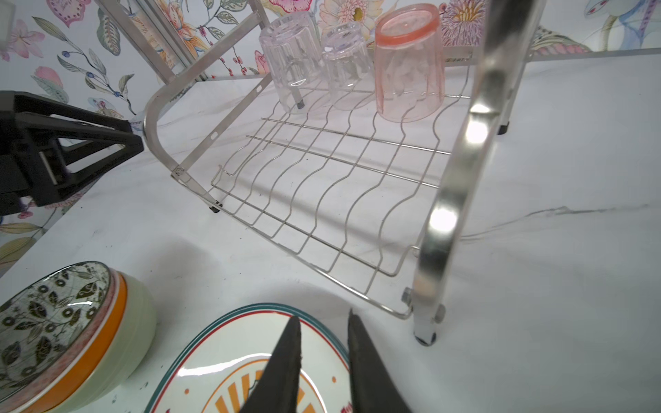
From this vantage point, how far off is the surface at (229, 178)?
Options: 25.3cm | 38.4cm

38.4cm

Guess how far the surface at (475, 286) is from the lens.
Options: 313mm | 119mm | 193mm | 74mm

193mm

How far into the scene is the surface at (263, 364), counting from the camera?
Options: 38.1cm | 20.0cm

20.0cm

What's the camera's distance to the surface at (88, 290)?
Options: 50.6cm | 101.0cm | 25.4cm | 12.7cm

25.4cm

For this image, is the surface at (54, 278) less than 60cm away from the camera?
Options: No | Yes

Yes

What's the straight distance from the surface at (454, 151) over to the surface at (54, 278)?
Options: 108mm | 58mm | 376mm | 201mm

376mm

